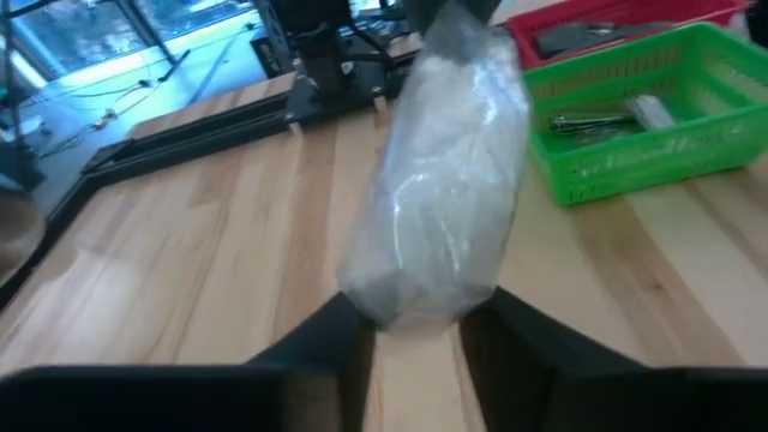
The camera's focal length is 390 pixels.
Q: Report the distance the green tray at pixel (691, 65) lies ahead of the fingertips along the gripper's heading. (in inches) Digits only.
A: 8.6
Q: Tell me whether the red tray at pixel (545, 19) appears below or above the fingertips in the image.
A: above
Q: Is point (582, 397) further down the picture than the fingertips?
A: yes
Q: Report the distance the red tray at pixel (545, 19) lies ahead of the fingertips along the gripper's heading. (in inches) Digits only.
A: 13.2
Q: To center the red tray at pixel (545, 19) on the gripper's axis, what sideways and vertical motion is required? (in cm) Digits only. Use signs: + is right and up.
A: (+14.8, +11.2)
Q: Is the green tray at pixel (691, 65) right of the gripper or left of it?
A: right
